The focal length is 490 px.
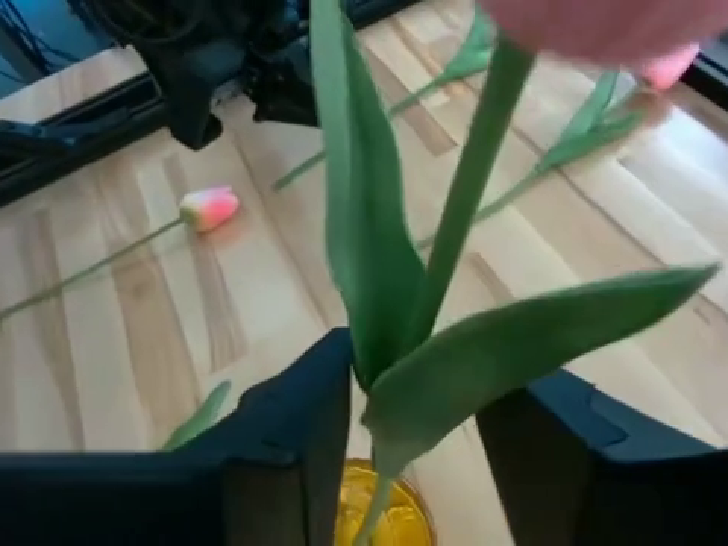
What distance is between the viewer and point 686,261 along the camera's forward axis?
32.5 cm

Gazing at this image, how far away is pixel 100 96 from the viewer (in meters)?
0.52

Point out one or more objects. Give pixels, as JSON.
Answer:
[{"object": "pink tulip", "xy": [461, 228]}]

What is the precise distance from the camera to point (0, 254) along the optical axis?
1.517ft

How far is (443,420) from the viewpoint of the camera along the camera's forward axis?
0.10 m

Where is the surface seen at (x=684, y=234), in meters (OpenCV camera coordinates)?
(0.222, -0.027, 0.334)

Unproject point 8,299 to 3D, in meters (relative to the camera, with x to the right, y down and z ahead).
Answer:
(-0.309, 0.023, 0.432)

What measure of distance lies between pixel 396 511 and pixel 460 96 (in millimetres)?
345

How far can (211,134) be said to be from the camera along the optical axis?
0.976ft

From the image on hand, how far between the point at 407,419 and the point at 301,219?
324mm

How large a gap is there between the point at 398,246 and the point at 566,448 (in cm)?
5.0

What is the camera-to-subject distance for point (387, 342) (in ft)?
0.34

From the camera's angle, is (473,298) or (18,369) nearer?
(473,298)

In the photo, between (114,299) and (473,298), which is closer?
(473,298)

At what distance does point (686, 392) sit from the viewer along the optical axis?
28.6 centimetres

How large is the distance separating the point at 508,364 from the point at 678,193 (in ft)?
1.14

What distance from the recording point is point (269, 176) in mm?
441

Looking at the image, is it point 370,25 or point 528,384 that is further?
point 370,25
